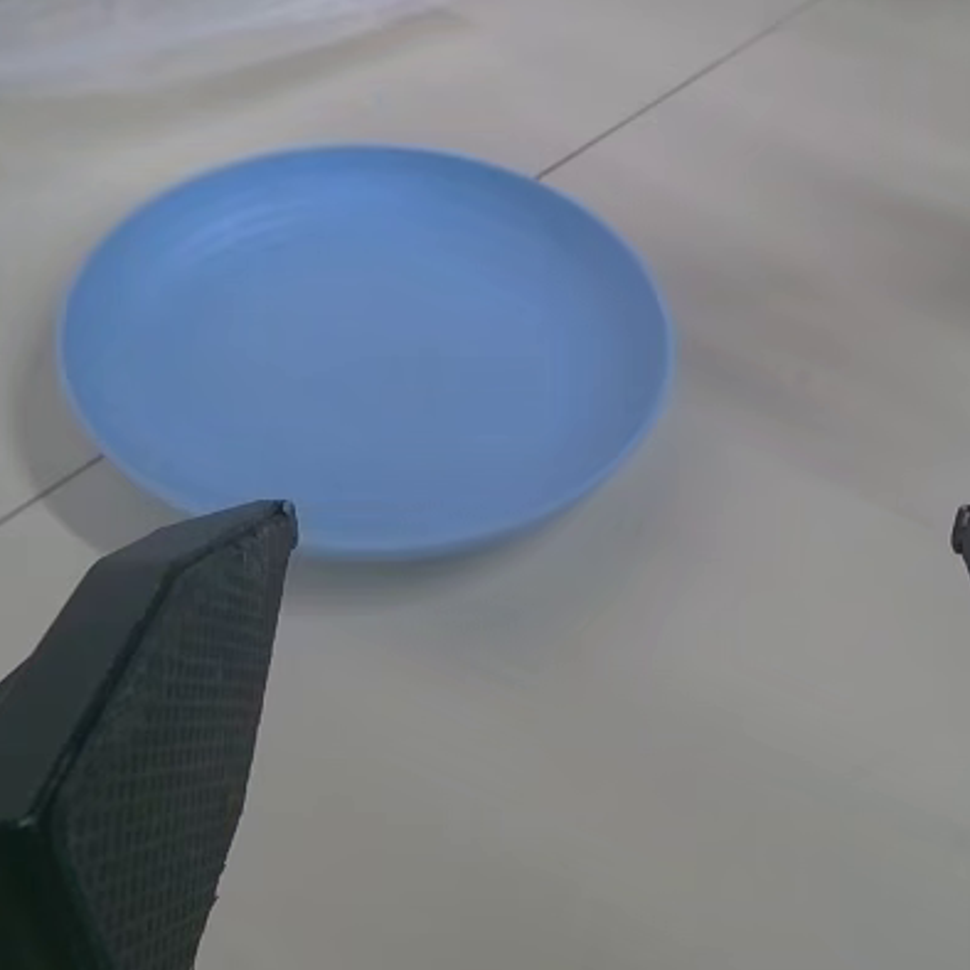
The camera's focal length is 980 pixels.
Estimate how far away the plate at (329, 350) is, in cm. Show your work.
Real span ≈ 18.4 cm
Opposite edges: (60, 350), (673, 350)
Apparent span = 673 − 60 = 613 px
Distance = focal length × real span / apparent span = 980 × 18.4 / 613 = 29.4 cm
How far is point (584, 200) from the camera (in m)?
0.40
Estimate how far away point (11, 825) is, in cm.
5.5
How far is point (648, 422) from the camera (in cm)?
28.1
